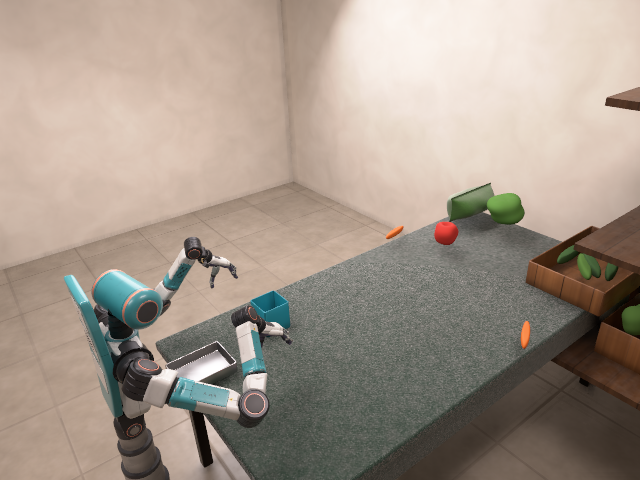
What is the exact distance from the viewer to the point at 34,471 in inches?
102.89

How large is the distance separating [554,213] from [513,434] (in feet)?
5.108

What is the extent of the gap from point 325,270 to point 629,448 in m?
1.809

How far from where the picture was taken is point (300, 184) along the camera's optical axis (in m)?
6.039

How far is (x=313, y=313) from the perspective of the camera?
2.400m

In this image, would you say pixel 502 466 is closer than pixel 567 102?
Yes

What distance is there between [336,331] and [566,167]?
2.045 metres

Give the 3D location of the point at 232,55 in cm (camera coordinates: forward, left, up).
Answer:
(511.3, 89.0, 187.6)

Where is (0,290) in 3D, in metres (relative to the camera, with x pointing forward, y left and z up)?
(4.205, 2.671, -0.422)

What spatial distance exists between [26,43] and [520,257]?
13.278 ft

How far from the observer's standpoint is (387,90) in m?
4.379

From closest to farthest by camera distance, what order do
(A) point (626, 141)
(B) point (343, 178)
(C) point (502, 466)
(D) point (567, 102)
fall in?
(C) point (502, 466) < (A) point (626, 141) < (D) point (567, 102) < (B) point (343, 178)

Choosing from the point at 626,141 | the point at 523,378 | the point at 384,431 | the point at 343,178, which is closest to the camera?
the point at 384,431

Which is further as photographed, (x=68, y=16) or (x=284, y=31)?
(x=284, y=31)

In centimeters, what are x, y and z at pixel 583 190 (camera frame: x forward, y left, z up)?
(324.4, -170.0, 31.9)

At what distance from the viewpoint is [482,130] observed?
3721mm

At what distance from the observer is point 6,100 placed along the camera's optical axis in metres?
4.091

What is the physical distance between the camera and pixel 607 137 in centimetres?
302.2

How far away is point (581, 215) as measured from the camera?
10.854 feet

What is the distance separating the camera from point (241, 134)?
5.492 meters

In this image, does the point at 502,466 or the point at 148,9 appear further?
the point at 148,9

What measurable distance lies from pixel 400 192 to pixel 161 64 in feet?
8.336

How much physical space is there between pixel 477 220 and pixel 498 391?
1397 mm
